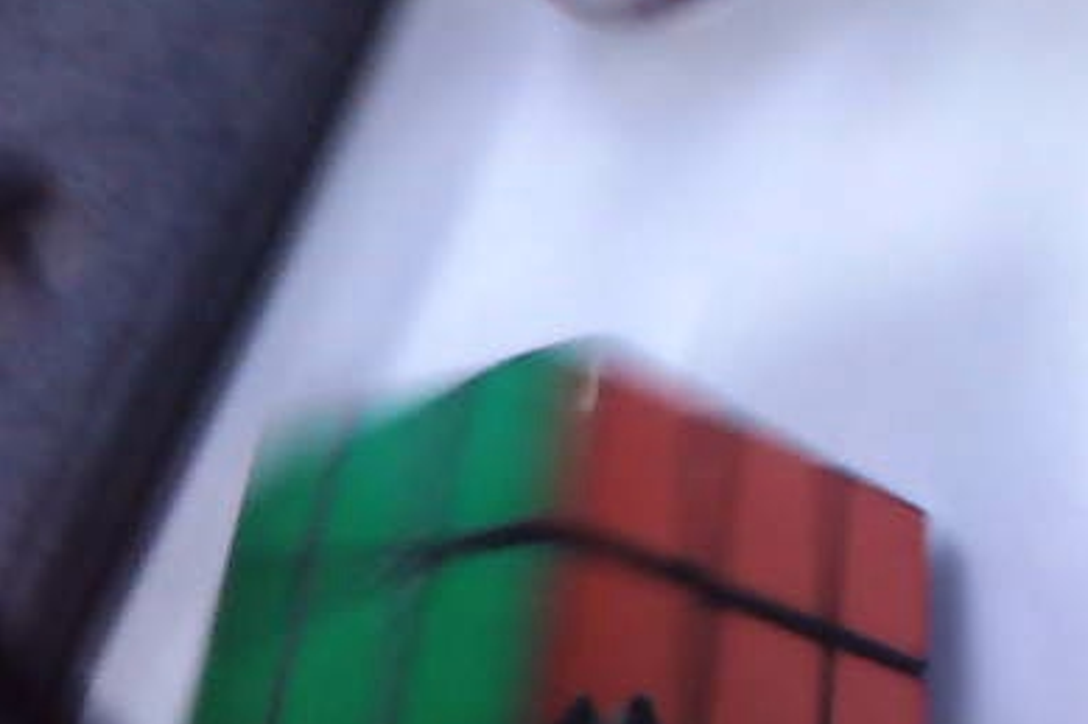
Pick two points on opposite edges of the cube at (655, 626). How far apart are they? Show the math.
Actual size: about 7.7 cm
Edge pixels: (216, 626), (927, 626)
Size in pixels = 927 - 216 = 711 px
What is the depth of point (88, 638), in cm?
25.3
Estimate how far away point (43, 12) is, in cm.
36.4
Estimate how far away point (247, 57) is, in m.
0.284
